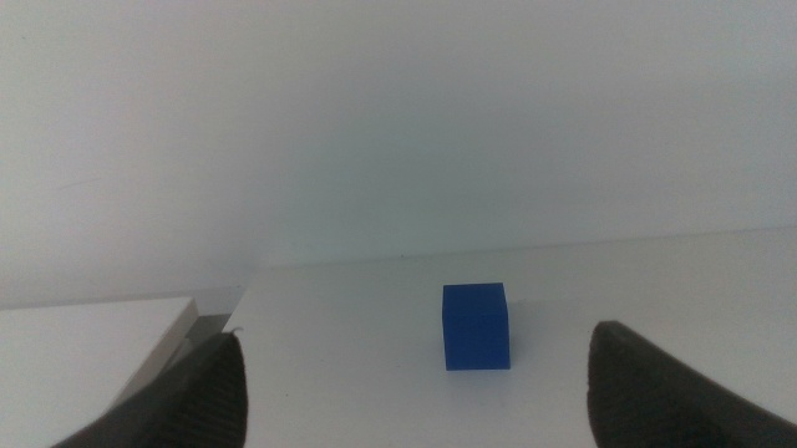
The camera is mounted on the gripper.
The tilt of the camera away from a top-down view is 68 deg.
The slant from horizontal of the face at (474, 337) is 90 deg.
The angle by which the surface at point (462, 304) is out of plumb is 88 deg.
